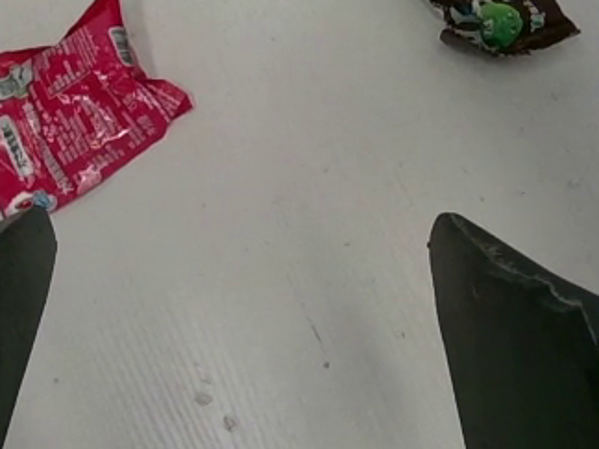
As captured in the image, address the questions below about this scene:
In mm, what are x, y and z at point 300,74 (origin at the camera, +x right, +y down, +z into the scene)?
(0, -72, 340)

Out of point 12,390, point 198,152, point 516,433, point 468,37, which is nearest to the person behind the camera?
point 516,433

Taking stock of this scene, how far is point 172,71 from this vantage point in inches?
13.69

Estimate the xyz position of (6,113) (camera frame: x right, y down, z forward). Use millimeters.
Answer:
(-143, -54, 343)

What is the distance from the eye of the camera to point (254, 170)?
33.5cm

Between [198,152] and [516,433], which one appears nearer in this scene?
[516,433]

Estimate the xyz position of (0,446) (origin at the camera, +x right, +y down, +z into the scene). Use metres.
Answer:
(-0.051, 0.038, 0.126)

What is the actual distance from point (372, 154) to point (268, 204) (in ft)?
0.171

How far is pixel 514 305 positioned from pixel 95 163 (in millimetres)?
269

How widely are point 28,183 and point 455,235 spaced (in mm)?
260

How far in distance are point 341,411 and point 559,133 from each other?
0.503ft

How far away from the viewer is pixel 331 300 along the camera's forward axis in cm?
32.1

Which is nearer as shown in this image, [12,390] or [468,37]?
[12,390]

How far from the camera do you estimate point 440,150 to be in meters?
0.327

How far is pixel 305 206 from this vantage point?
329 millimetres

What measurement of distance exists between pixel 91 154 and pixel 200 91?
0.060 metres

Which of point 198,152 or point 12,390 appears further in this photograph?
point 198,152

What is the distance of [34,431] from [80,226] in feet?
0.304

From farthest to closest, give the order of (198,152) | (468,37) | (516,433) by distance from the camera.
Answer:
(198,152) > (468,37) > (516,433)

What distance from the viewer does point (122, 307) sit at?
33.1 cm

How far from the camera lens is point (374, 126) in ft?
1.089

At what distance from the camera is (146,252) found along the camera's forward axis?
33.4 centimetres

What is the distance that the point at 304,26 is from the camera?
1.129 ft
